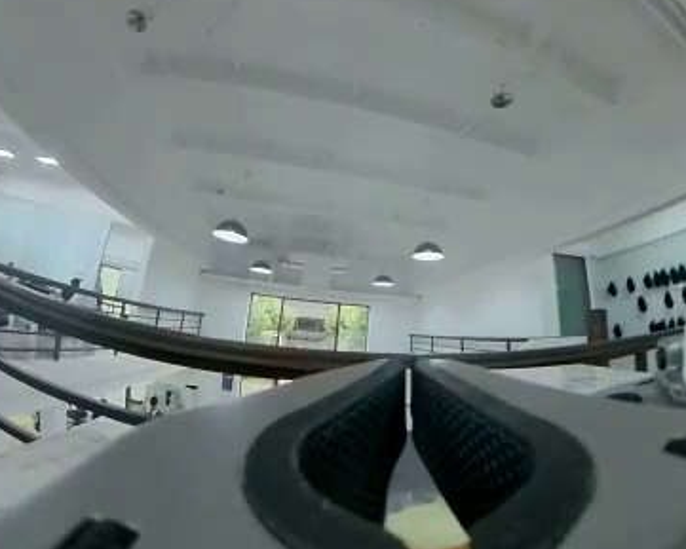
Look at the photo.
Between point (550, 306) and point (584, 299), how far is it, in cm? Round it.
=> 82 cm
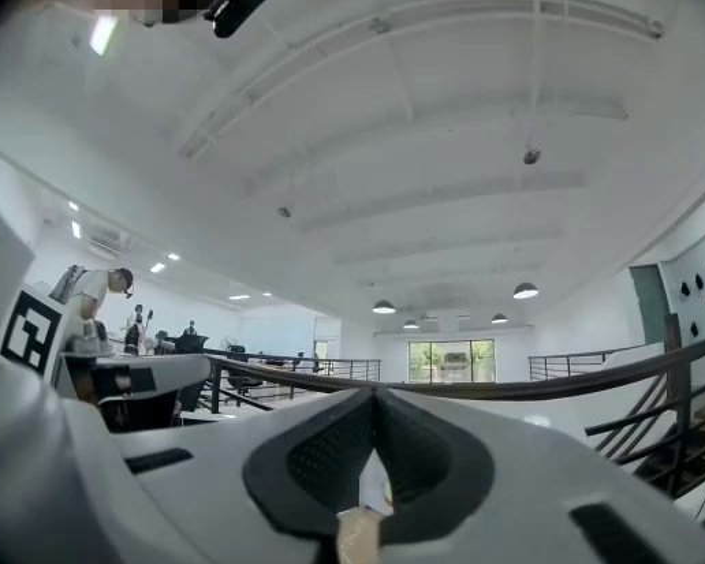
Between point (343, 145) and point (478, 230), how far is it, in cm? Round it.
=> 304 cm
